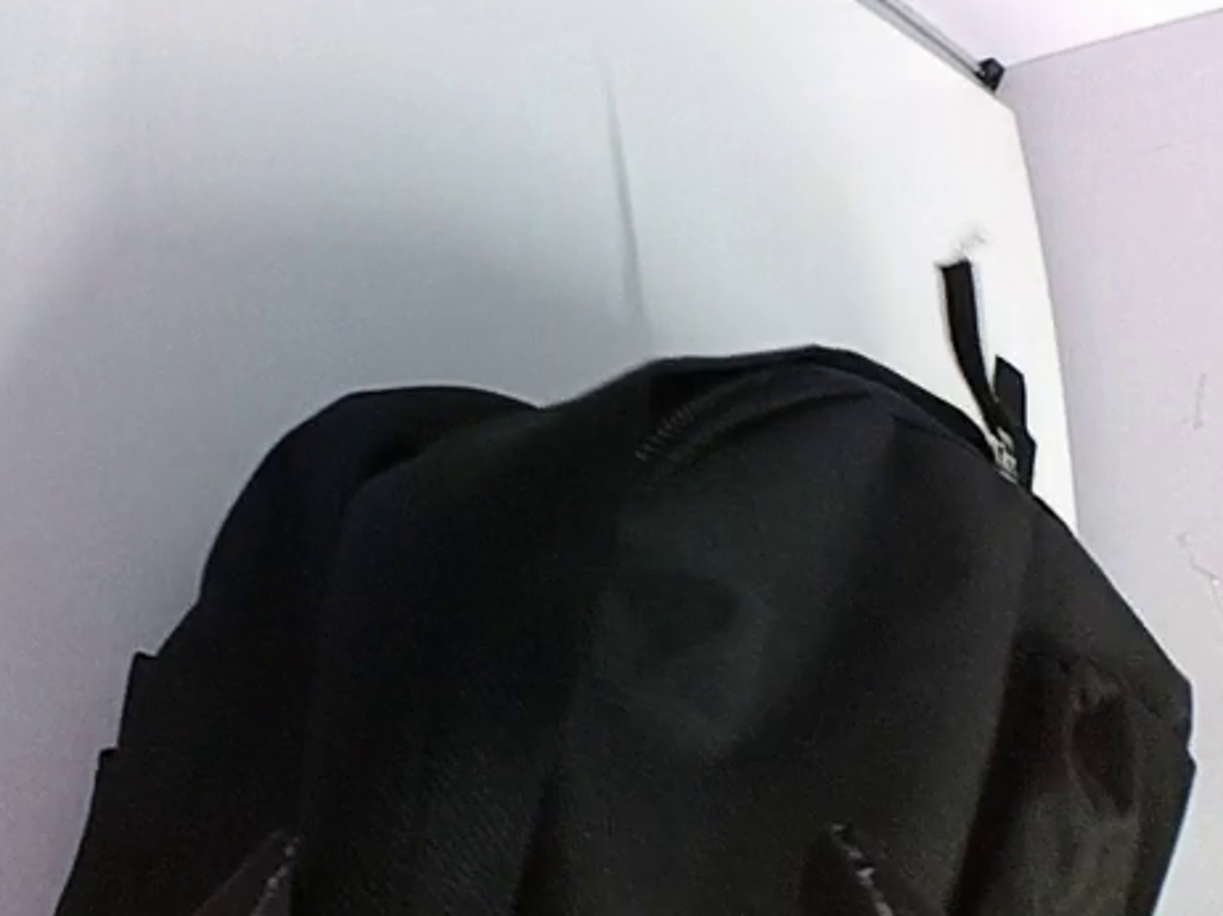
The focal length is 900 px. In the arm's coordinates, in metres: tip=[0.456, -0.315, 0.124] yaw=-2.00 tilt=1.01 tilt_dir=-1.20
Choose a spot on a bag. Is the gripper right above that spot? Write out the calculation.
Bag: pixel (506, 718)
Going straight down, the gripper lands at: (584, 866)
Offset right in the image ≈ -0.006 m
Offset up in the image ≈ 0.018 m
Image right, in the arm's axes = (cos(yaw), sin(yaw)) = (cos(-2.00), sin(-2.00)) = (-0.416, -0.909)
Image up, in the arm's axes = (-sin(yaw), cos(yaw)) = (0.909, -0.416)
Move = offset right · image right + offset up · image up = -0.006 · (-0.416, -0.909) + 0.018 · (0.909, -0.416) = (0.019, -0.002) m
New position = tip + move = (0.456, -0.315) + (0.019, -0.002) = (0.475, -0.317) m
Length of the move = √(0.019² + (-0.002)²) = 0.019 m
Lined up (within 0.02 m)? 0.019 < 0.02, so yes
